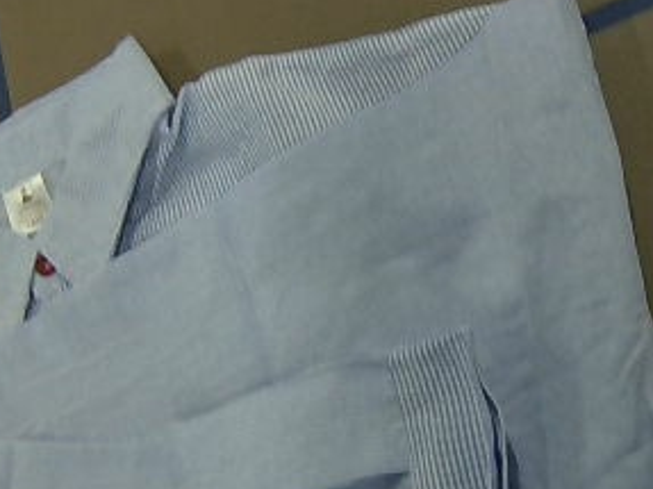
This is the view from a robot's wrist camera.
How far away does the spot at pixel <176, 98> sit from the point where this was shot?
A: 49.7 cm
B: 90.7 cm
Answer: A: 49.7 cm
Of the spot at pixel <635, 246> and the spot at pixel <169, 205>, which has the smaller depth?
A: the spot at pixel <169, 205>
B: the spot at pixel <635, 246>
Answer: B: the spot at pixel <635, 246>
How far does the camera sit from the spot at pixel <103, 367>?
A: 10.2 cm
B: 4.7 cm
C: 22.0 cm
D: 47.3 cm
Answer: D: 47.3 cm
